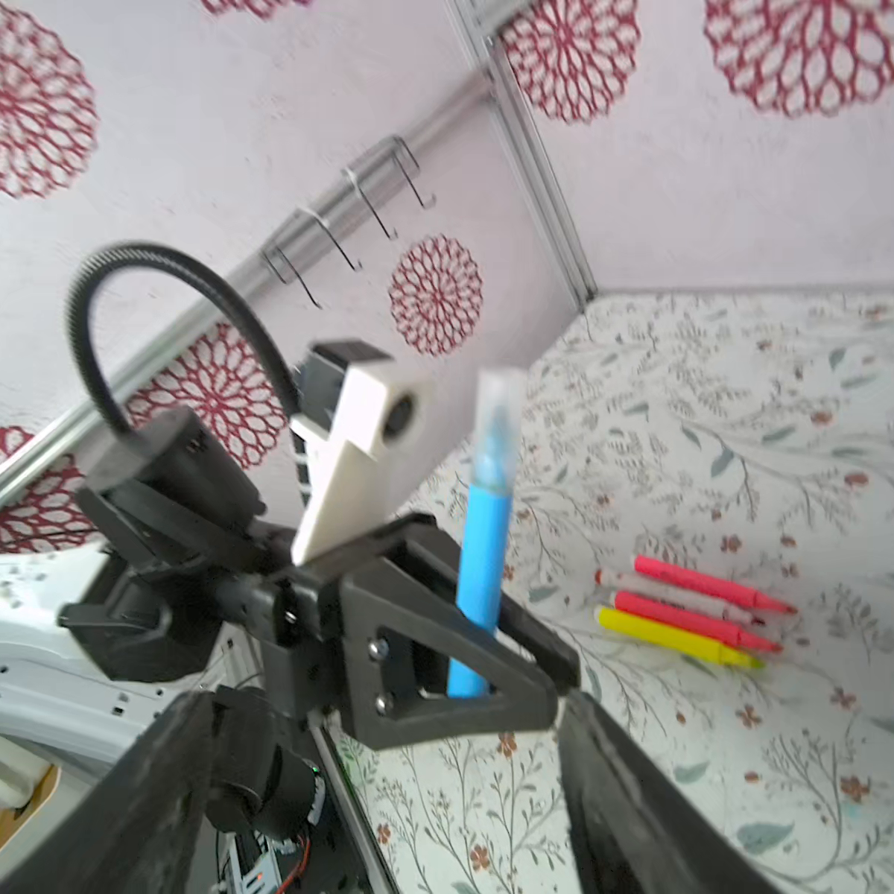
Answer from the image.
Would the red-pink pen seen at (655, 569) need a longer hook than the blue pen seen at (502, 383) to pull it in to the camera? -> yes
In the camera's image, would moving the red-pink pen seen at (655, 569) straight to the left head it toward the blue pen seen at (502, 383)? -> yes
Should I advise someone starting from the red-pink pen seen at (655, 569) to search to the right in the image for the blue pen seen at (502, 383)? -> no
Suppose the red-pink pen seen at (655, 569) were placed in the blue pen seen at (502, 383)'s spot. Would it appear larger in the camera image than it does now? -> yes
